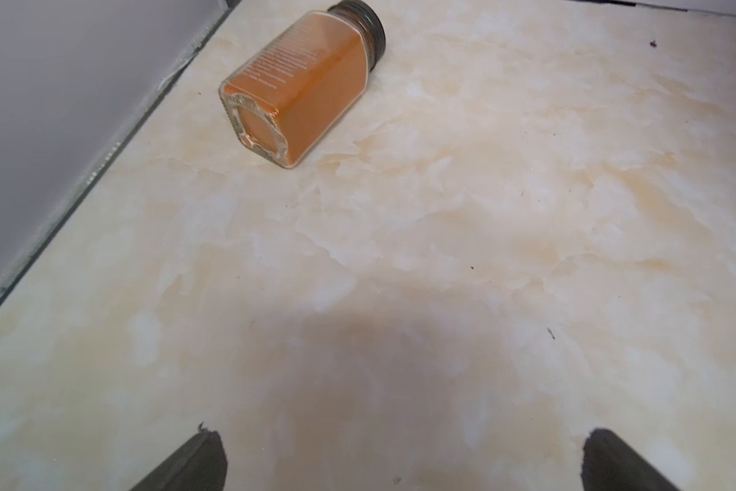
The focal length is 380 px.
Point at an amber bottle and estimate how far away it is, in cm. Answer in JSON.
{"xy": [287, 94], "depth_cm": 20.1}
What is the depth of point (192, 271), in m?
0.192
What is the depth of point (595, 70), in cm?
27.7
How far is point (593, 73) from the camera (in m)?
0.275
